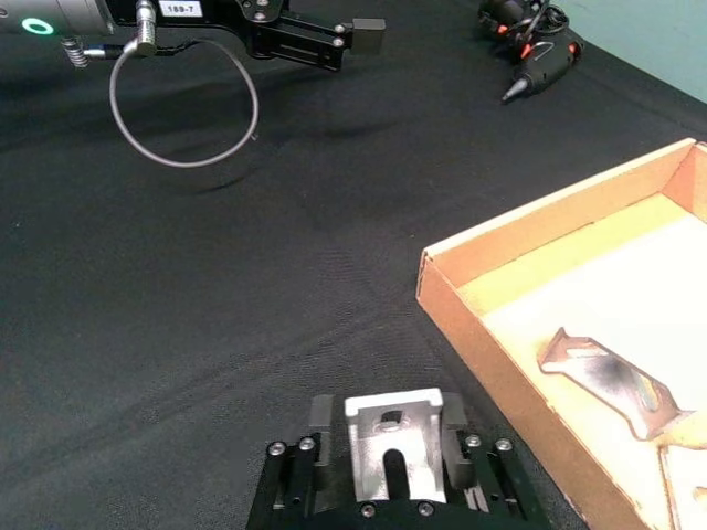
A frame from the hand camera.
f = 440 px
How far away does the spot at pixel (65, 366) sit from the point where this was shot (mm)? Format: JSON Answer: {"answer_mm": 213}
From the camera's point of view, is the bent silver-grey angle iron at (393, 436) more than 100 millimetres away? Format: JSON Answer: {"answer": true}
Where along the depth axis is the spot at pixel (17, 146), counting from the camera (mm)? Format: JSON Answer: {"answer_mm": 325}
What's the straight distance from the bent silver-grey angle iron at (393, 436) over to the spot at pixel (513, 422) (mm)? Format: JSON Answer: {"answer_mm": 55}
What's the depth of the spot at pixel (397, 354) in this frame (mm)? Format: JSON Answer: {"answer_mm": 218}
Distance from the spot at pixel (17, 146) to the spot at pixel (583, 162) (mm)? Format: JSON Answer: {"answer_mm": 423}
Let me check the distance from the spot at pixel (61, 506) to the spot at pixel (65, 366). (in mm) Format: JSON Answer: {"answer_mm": 66}
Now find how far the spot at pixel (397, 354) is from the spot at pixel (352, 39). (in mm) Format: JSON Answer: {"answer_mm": 173}
